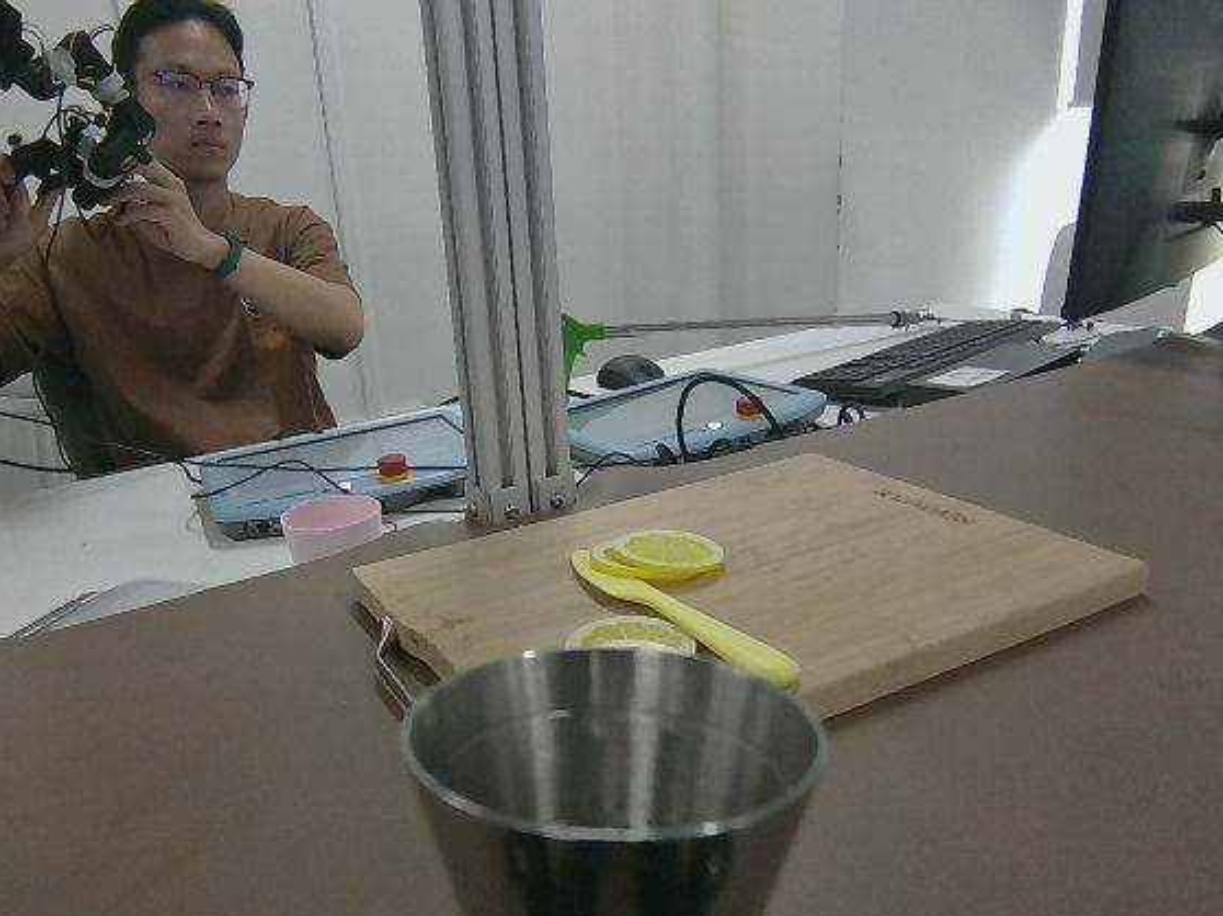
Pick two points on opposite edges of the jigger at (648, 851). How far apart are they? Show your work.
Physical span ~ 3.7 cm
Edges: (441, 851), (785, 851)
Apparent span = 785 - 441 = 344 px
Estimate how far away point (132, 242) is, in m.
1.43
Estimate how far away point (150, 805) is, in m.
0.40
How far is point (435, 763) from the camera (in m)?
0.12
